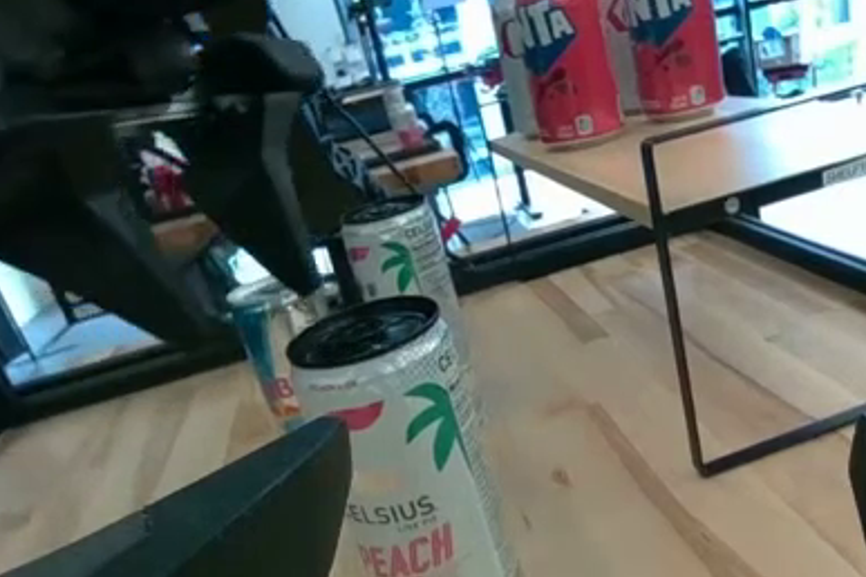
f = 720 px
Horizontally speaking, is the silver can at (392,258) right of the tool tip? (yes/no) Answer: no
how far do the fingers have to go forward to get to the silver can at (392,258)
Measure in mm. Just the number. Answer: 322
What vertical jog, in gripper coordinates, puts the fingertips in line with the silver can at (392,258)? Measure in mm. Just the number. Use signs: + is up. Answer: -55
